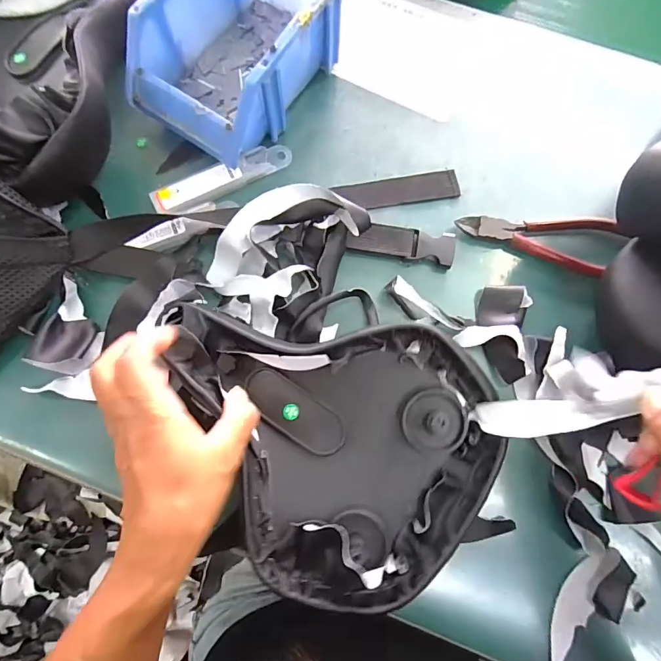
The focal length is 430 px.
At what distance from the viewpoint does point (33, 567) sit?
0.640 meters

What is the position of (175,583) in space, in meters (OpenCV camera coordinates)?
(-0.084, 0.136, 0.223)

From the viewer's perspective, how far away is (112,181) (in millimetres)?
369

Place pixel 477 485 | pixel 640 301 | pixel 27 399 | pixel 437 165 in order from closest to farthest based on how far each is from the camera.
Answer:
pixel 477 485 < pixel 640 301 < pixel 27 399 < pixel 437 165

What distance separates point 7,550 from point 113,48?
0.721 meters

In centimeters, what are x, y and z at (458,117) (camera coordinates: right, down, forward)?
(12.0, -20.0, 41.0)

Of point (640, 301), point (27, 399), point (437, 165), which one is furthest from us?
point (437, 165)

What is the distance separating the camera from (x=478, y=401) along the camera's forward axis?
0.885ft

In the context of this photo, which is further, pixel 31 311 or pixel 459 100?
pixel 459 100

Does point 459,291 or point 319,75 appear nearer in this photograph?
point 459,291

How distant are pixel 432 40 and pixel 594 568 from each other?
48.1cm

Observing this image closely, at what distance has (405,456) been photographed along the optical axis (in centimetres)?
28.1

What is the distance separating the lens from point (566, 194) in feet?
1.261

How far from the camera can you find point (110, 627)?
0.214 metres

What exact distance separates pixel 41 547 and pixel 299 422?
2.062 feet

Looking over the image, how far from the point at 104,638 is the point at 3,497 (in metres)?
0.508

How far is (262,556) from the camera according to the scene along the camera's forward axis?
25.3cm

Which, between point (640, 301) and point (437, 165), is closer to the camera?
point (640, 301)

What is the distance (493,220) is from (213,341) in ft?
0.823

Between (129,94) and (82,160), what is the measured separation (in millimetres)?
73

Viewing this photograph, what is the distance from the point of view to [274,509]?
0.265m

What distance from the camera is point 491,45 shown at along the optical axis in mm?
439

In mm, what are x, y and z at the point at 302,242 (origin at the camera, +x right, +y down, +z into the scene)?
(-24, -74, 359)
